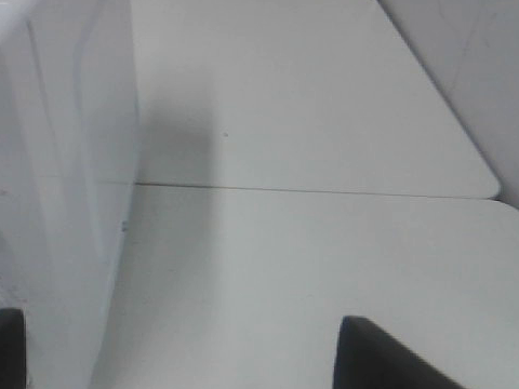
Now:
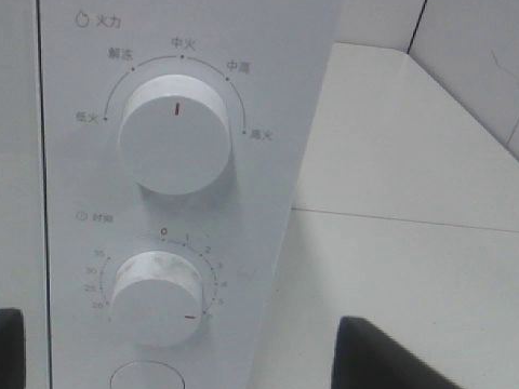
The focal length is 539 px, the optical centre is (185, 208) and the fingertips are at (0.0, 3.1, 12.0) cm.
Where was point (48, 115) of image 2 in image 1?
out of view
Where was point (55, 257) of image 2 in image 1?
out of view
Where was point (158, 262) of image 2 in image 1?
out of view
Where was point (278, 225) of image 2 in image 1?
[44, 257]
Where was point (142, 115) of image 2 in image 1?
out of view
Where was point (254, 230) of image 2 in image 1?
[28, 261]
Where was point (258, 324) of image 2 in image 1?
[67, 328]
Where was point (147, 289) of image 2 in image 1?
out of view
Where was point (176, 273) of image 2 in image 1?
out of view
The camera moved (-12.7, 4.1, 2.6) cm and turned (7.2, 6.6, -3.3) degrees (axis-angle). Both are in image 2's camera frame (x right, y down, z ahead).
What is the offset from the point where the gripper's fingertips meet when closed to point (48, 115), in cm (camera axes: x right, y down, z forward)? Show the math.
Match in image 1: out of view, so can't triangulate
Depth ~ 18.2 cm
Right of the camera = (x - centre x) * depth / focal length = (48 - 185) * 18.2 / 539 = -4.6 cm
Down from the camera = (y - centre y) * depth / focal length = (115 - 208) * 18.2 / 539 = -3.1 cm
Offset = (right, down, depth) - fingertips = (-4.6, -3.1, 18.2) - (0.0, 3.1, 12.0) = (-4.6, -6.2, 6.2) cm
Between the fingers? no
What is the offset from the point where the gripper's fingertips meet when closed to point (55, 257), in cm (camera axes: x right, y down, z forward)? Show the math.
Match in image 1: out of view, so can't triangulate
Depth ~ 21.4 cm
Right of the camera = (x - centre x) * depth / focal length = (55 - 185) * 21.4 / 539 = -5.2 cm
Down from the camera = (y - centre y) * depth / focal length = (257 - 208) * 21.4 / 539 = 1.9 cm
Offset = (right, down, depth) - fingertips = (-5.2, 1.9, 21.4) - (0.0, 3.1, 12.0) = (-5.2, -1.2, 9.4) cm
Between the fingers? no
